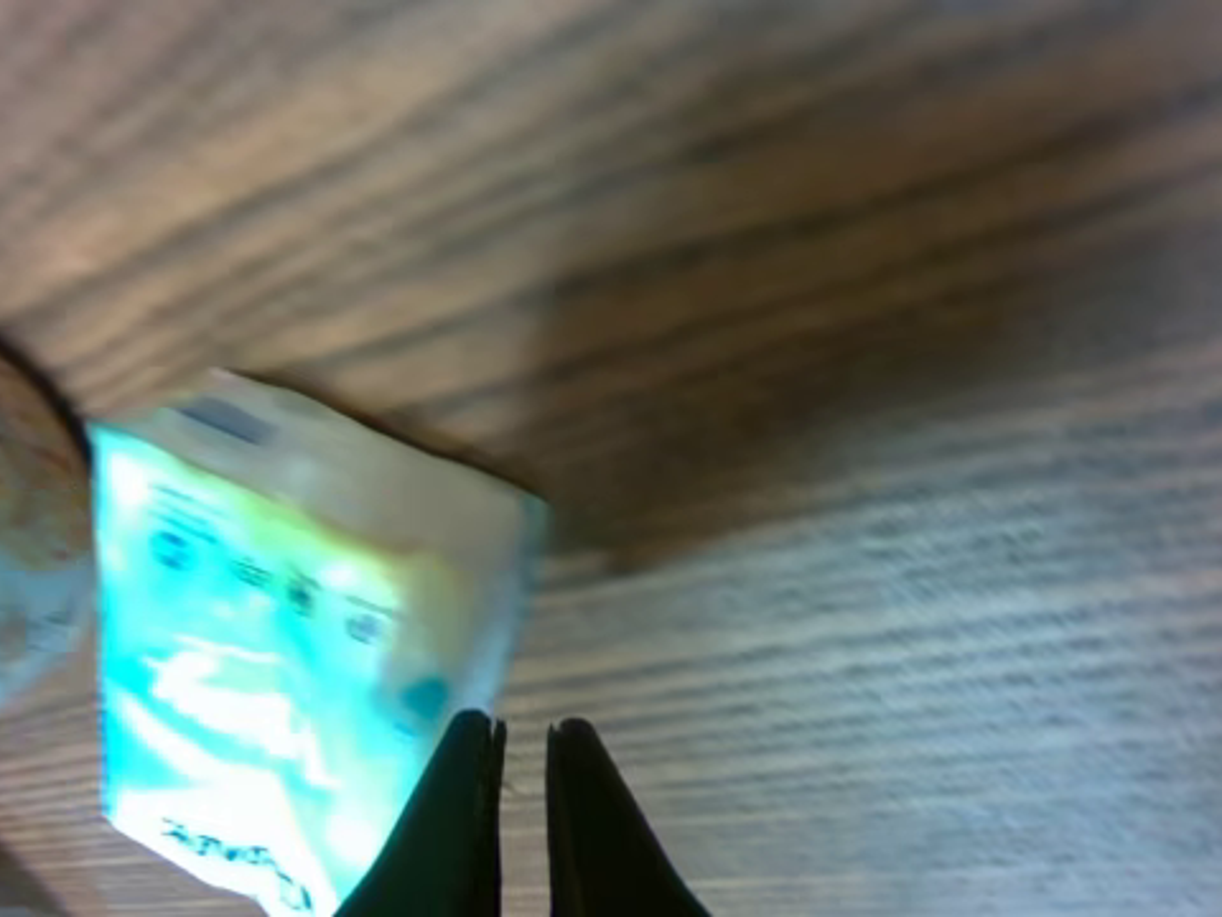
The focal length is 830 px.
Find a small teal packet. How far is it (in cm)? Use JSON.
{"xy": [314, 556], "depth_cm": 9.5}
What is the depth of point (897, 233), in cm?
8.4
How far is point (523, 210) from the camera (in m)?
0.095
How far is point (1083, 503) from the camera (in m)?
0.089
